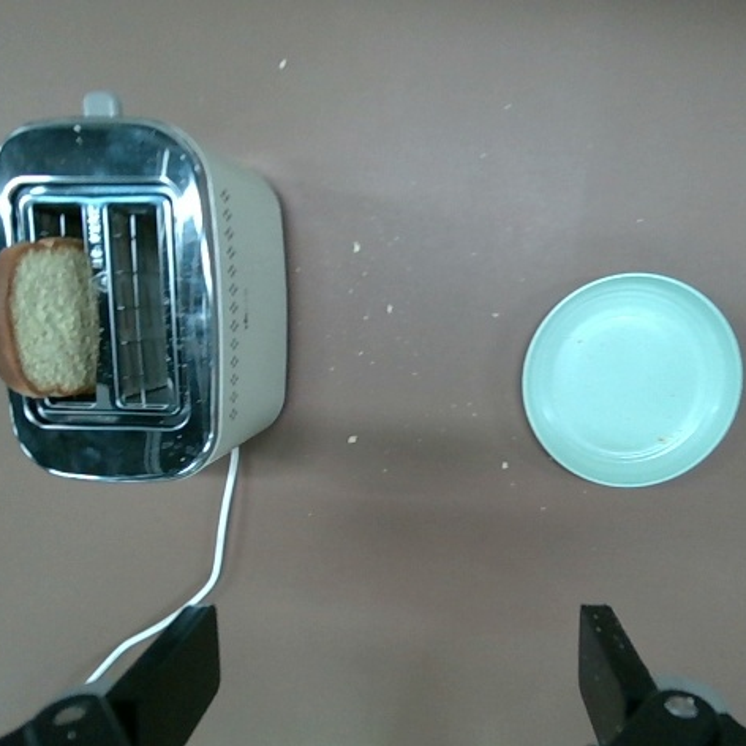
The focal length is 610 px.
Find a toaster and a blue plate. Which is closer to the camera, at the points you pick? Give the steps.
Toaster: pixel (179, 228), depth ≈ 40.2 cm
Blue plate: pixel (632, 372), depth ≈ 57.4 cm
Compare the depths: 40.2 < 57.4
Closer to the camera: toaster
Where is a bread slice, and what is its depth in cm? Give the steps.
Pixel: (43, 324)
Edges: (38, 241), (45, 396)
Size in pixels = √((45 − 38)² + (396 − 241)²) = 155 px
Actual size ≈ 10.0 cm
Depth = focal length × actual size / size in pixels = 610 × 10.0 / 155 = 39.4 cm
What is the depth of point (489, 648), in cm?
63.1
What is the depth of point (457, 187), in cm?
56.5
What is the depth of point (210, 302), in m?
0.41
